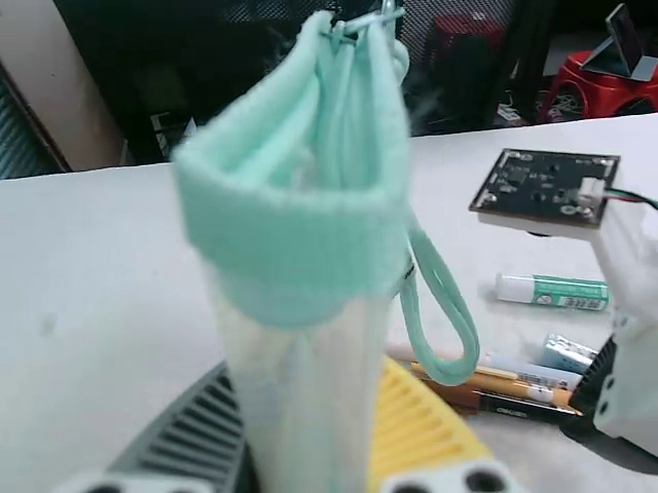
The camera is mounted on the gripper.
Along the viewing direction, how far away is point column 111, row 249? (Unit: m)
roughly 0.380 m
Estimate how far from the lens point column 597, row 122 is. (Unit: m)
roughly 0.508 m
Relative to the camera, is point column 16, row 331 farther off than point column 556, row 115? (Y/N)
N
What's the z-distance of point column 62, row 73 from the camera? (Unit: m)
roughly 1.035 m
